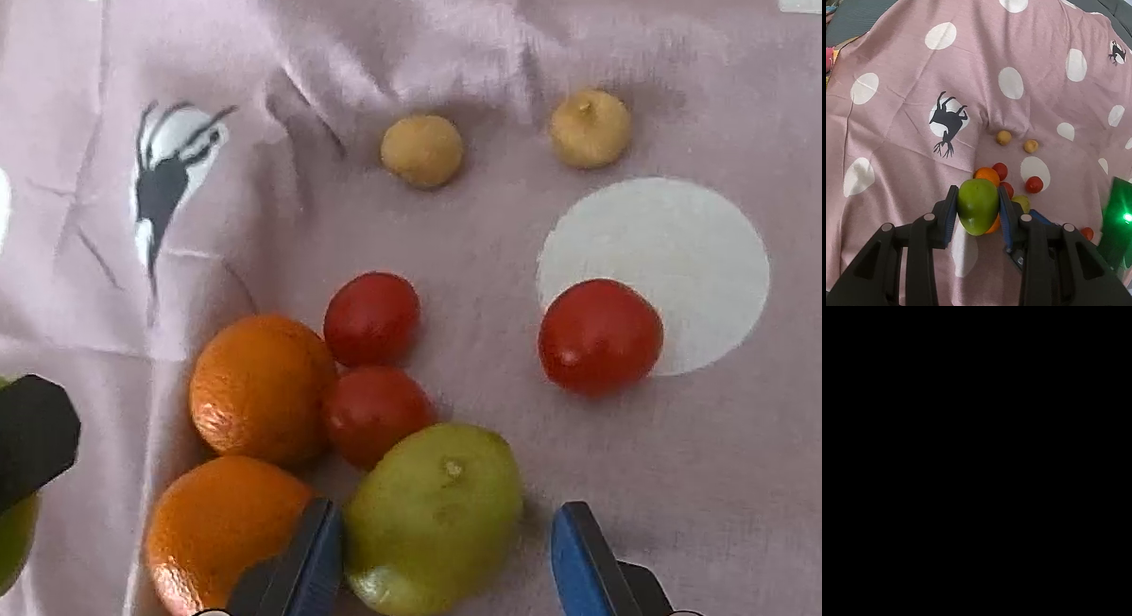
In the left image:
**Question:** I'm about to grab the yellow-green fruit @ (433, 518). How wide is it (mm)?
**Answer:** About 43 mm

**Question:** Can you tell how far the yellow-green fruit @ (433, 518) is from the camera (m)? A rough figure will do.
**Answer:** About 0.10 m

